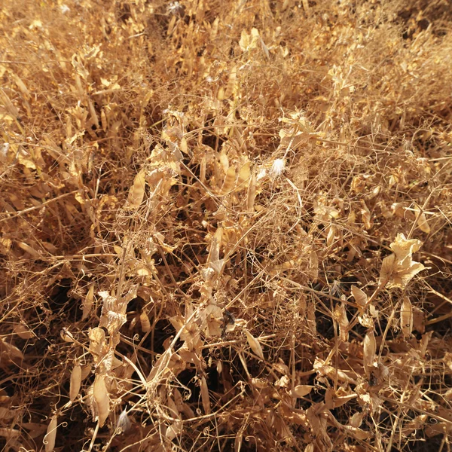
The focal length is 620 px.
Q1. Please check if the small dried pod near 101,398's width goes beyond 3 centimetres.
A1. no

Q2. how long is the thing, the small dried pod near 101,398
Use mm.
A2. 57 millimetres

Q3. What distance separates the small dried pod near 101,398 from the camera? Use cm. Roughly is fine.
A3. 69 centimetres

